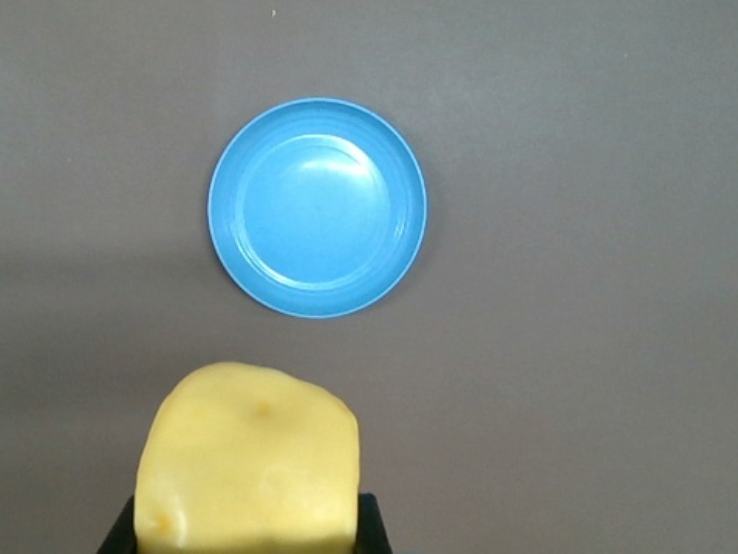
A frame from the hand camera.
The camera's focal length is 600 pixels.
<question>Looking at this photo, what's the depth of the plate seen at (316, 194)?</question>
<answer>The depth at the plate seen at (316, 194) is 0.555 m.</answer>
<question>Set the gripper width for the plate seen at (316, 194): how wide is it?</question>
<answer>The real width of the plate seen at (316, 194) is roughly 0.197 m.</answer>
